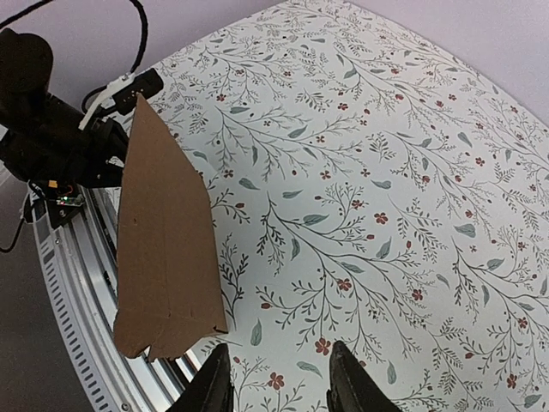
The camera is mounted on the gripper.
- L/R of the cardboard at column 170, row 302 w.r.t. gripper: left
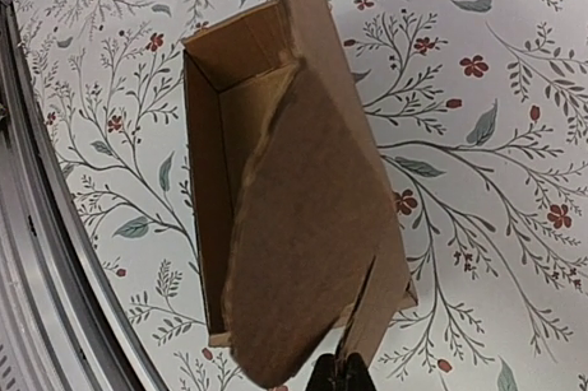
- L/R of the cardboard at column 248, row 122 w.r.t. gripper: left
